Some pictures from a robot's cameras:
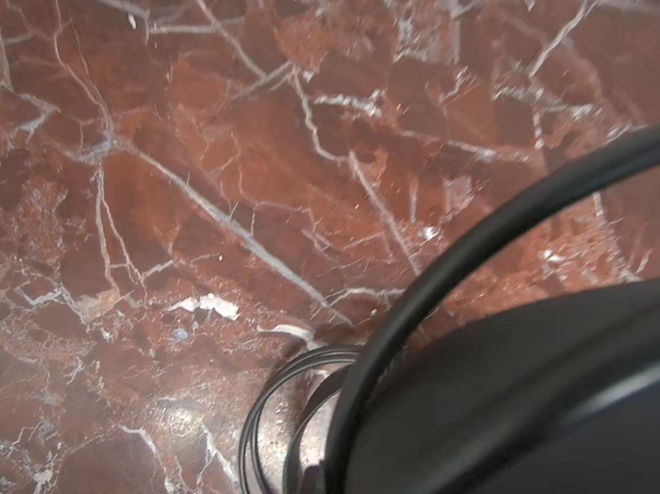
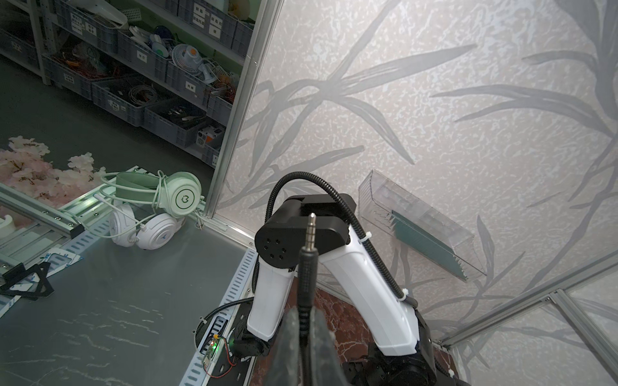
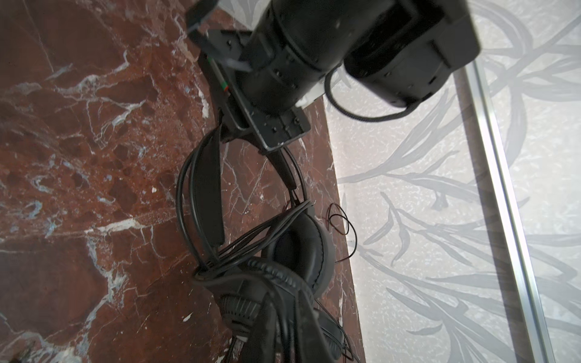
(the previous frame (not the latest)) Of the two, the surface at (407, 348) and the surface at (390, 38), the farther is the surface at (390, 38).
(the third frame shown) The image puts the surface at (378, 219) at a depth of 654 mm.
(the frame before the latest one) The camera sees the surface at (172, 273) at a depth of 565 mm.
